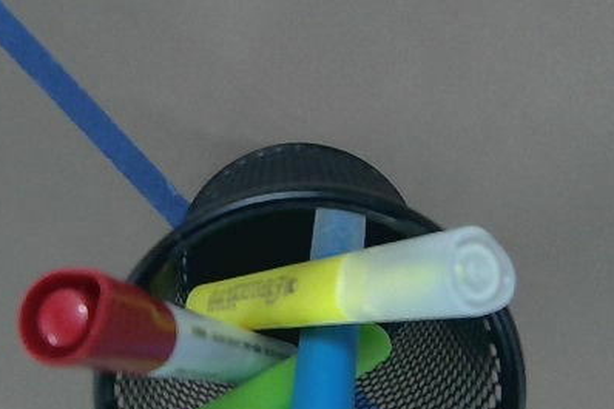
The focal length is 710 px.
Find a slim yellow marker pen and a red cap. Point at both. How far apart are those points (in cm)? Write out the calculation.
Slim yellow marker pen: pixel (455, 273), depth ≈ 12.5 cm
Red cap: pixel (82, 317), depth ≈ 11.2 cm
Gap across the image ≈ 6.3 cm
Depth gap = 12.5 − 11.2 = 1.3 cm
Straight-line distance = √(gap across the image² + depth gap²) = √(6.3² + 1.3²) = 6.4 cm
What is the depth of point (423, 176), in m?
0.234
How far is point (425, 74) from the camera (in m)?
0.228
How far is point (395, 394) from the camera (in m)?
0.214
